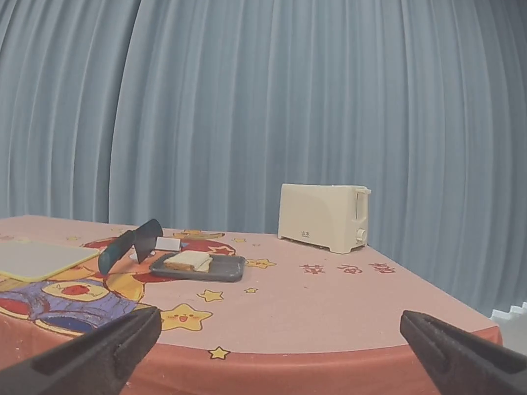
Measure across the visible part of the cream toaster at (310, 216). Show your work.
Physical size ≈ 23.8 cm
Opposite edges: (279, 214), (368, 221)
Size in pixels = √((368 - 279)² + (221 - 214)²) = 89 px
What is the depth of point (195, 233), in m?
0.730
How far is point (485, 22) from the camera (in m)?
1.339
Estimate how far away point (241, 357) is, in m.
0.211
